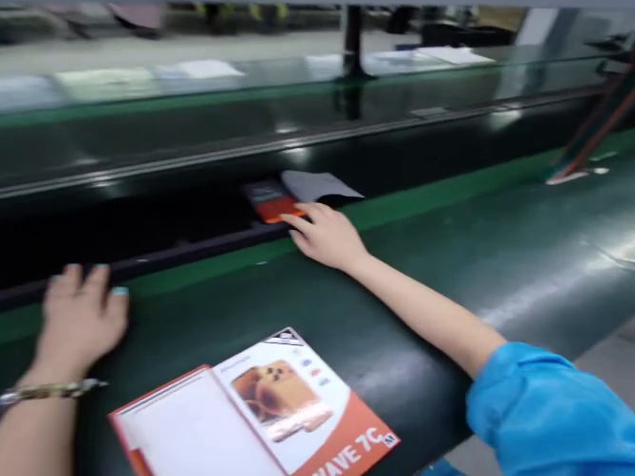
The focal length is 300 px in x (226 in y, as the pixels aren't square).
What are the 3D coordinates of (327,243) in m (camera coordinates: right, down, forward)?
(0.017, 0.012, 0.441)

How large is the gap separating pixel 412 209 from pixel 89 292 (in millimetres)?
502

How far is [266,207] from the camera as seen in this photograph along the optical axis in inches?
22.55

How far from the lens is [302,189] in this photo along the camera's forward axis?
1.967ft

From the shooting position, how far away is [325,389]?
0.893 feet

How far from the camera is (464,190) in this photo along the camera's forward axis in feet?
1.947

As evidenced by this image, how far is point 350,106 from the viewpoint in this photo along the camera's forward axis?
121.9 cm

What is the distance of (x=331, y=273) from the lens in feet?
1.443

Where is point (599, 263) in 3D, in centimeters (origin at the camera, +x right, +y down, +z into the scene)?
(47.9, 5.4, 42.3)

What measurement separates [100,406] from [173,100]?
116.4 centimetres

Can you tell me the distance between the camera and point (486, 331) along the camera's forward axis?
0.296 m

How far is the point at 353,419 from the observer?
24.9cm

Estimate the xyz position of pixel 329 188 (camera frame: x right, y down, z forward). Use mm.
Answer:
(29, -126, 607)

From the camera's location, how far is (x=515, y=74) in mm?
3895

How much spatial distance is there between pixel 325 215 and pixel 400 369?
0.987 ft
